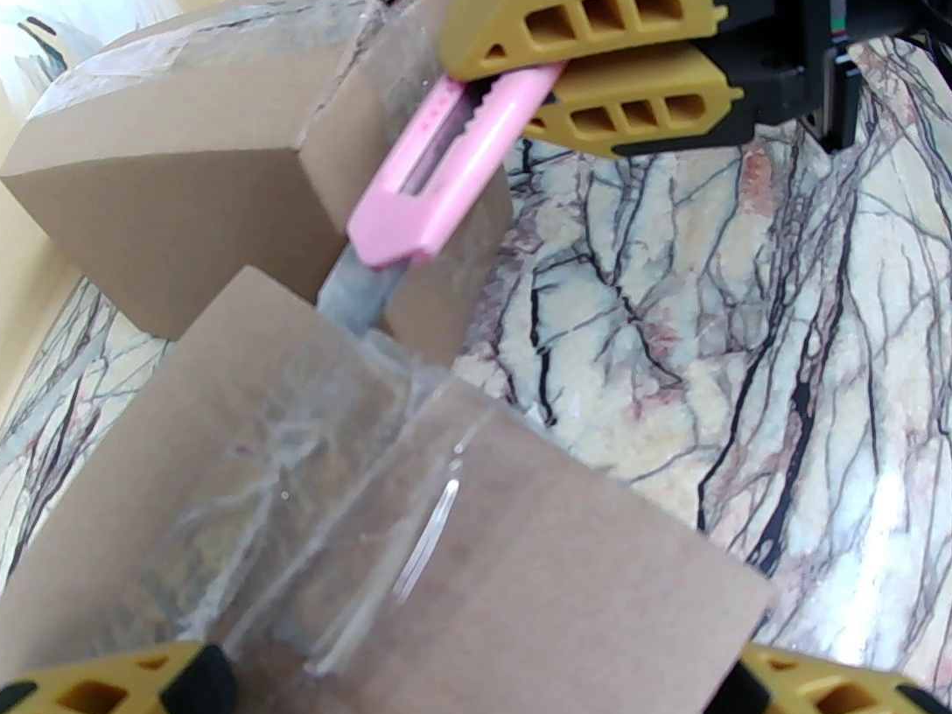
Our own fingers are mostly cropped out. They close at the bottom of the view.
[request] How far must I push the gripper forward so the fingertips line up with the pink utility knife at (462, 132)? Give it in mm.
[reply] About 76mm.
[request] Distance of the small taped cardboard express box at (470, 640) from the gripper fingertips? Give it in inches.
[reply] Around 0.5in to the small taped cardboard express box at (470, 640).
